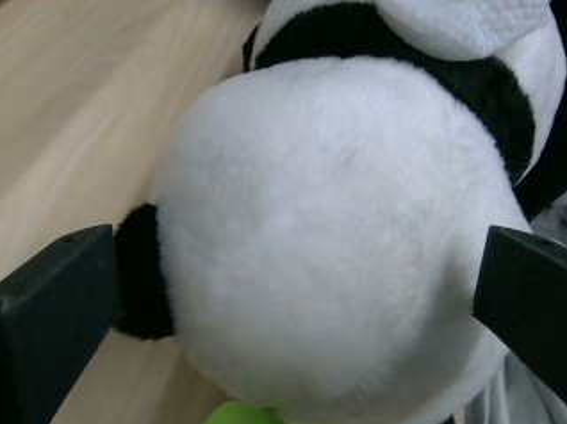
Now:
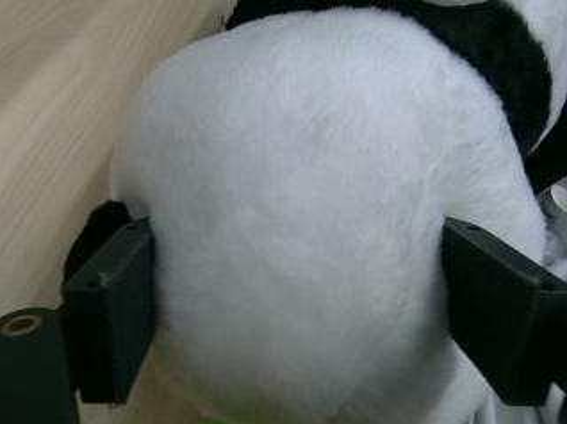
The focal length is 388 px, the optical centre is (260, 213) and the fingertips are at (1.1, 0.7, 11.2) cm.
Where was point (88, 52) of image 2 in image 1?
[114, 97]
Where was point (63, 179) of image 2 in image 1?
[97, 205]
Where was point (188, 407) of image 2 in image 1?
[216, 389]
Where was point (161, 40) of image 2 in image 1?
[176, 83]
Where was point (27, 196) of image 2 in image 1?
[67, 221]
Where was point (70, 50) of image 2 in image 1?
[99, 97]
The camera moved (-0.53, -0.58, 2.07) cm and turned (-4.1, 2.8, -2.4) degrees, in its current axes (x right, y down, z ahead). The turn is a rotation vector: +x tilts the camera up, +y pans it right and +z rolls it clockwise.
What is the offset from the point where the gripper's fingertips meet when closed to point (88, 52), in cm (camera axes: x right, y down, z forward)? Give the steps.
Match in image 1: (114, 97)
Lens distortion: small
Without the rotation = (114, 97) rotated by (4.1, -2.8, 2.4) degrees = (94, 57)
Disparity in x = 94 - 88 = 6 px, too small to triangulate
Depth ~ 19.4 cm
Right of the camera = (x - centre x) * depth / focal length = (88 - 260) * 19.4 / 388 = -8.6 cm
Down from the camera = (y - centre y) * depth / focal length = (52 - 213) * 19.4 / 388 = -8.0 cm
Offset = (right, down, depth) - fingertips = (-8.6, -8.0, 19.4) - (1.1, 0.7, 11.2) = (-9.7, -8.7, 8.2) cm
Is that point where the fingertips would close? no
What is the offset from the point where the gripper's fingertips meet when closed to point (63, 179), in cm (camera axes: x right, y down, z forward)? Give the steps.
Match in image 1: (97, 205)
Lens distortion: small, but the point shifts too little to triangulate reliably
Depth ~ 16.2 cm
Right of the camera = (x - centre x) * depth / focal length = (63 - 260) * 16.2 / 388 = -8.2 cm
Down from the camera = (y - centre y) * depth / focal length = (179 - 213) * 16.2 / 388 = -1.4 cm
Offset = (right, down, depth) - fingertips = (-8.2, -1.4, 16.2) - (1.1, 0.7, 11.2) = (-9.3, -2.1, 5.0) cm
Is that point where the fingertips would close? no
